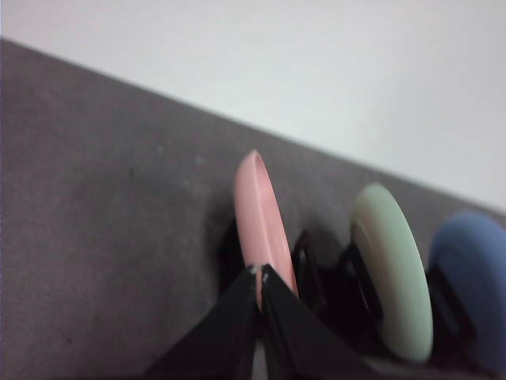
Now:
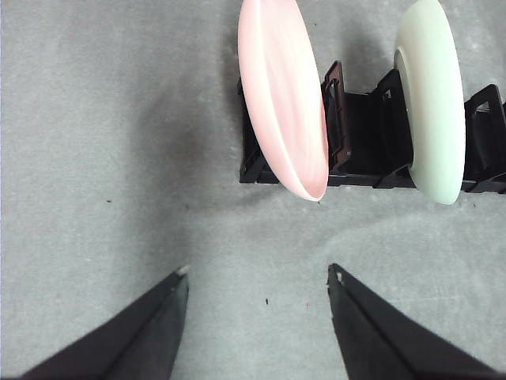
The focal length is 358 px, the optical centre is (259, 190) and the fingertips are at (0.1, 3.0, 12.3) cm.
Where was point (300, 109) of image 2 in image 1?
[276, 261]
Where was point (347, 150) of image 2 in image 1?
[322, 298]
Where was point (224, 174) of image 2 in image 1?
[196, 323]
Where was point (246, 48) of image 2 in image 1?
[244, 194]
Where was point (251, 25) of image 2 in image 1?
[249, 178]
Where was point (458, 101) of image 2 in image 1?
[418, 259]
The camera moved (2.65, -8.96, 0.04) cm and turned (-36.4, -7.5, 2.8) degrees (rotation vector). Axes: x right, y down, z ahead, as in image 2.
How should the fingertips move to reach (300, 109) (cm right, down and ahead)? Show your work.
Match in image 1: (276, 261)
Lens distortion: small
With the camera's turn undone = (276, 261) rotated by (36.4, 7.5, -2.8) degrees = (326, 18)
Parallax in y = 18 - 109 = -91 px
Pixels from centre = 18 - 190 = -172 px
Depth = (focal length × move down - pixels from centre × move ahead) / parallax = (358 × (-8.96) - (-172) × 0.04) / (-91) = (-3207.68 - (-6.88)) / (-91) = -3200.8 / (-91) = 35.2 cm
Right of the camera = (x - centre x) × depth / focal length = (300 - 259) × 35.2 / 358 = 4.0 cm
Down from the camera = (y - centre y) × depth / focal length = (109 - 190) × 35.2 / 358 = -8.0 cm
Offset = (right, down, depth) - fingertips = (4.0, -8.0, 35.2) - (0.1, 3.0, 12.3) = (3.9, -11.0, 22.9) cm
Would closing now pinch that exact spot? no
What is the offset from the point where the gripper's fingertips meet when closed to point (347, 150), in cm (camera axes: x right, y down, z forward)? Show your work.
Match in image 1: (322, 298)
Lens distortion: small
With the camera's turn undone = (322, 298) rotated by (36.4, 7.5, -2.8) degrees = (375, 57)
Parallax in y = 57 - 150 = -93 px
Pixels from centre = 57 - 190 = -133 px
Depth = (focal length × move down - pixels from centre × move ahead) / parallax = (358 × (-8.96) - (-133) × 0.04) / (-93) = (-3207.68 - (-5.32)) / (-93) = -3202.36 / (-93) = 34.4 cm
Right of the camera = (x - centre x) × depth / focal length = (347 - 259) × 34.4 / 358 = 8.5 cm
Down from the camera = (y - centre y) × depth / focal length = (150 - 190) × 34.4 / 358 = -3.8 cm
Offset = (right, down, depth) - fingertips = (8.5, -3.8, 34.4) - (0.1, 3.0, 12.3) = (8.4, -6.8, 22.1) cm
Would closing now pinch that exact spot? no
